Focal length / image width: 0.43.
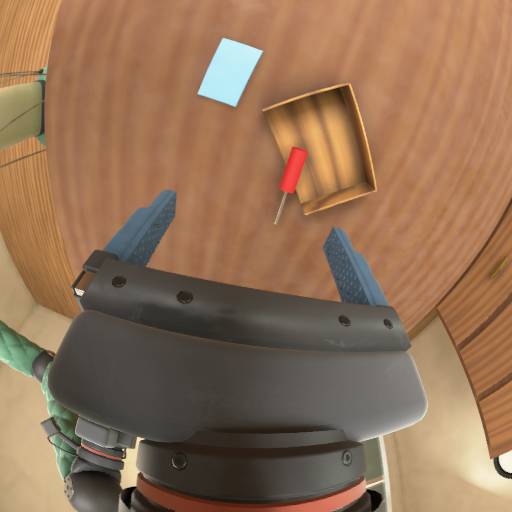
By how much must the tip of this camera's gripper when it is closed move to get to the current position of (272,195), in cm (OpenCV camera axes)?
(2.5, -6.4, 16.6)

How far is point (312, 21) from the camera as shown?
15.6cm

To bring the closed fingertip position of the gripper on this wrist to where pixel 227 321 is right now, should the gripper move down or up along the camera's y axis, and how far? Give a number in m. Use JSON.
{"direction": "down", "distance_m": 0.042}

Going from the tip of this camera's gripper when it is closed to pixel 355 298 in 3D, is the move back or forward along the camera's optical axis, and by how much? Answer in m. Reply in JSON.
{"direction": "back", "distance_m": 0.041}

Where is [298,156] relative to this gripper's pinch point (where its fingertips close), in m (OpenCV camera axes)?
(0.054, -0.100, 0.105)

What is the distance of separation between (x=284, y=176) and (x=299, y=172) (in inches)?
0.82

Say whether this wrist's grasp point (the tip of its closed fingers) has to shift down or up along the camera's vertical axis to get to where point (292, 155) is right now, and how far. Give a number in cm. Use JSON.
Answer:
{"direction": "up", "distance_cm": 10.3}

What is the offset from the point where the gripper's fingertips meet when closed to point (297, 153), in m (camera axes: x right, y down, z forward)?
(0.053, -0.103, 0.103)

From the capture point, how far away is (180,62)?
194mm

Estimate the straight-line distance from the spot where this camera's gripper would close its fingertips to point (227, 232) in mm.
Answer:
213

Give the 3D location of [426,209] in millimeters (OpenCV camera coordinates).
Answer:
(313, -85, 316)

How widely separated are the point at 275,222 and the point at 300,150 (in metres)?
0.114

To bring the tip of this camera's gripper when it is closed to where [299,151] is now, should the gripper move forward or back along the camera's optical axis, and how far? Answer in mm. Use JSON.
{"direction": "forward", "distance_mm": 101}

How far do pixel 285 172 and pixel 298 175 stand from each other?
0.018m

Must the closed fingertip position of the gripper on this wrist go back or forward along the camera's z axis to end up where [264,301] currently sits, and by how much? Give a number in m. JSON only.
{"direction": "back", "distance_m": 0.085}

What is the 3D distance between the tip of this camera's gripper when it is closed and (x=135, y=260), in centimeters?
8.6

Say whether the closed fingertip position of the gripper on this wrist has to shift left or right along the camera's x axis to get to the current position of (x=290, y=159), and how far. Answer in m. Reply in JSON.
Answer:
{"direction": "right", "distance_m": 0.045}

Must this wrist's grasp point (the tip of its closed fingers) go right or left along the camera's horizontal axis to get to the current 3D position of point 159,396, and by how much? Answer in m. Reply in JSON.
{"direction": "left", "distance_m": 0.019}

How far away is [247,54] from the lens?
0.623 feet

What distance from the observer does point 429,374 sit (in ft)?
5.562
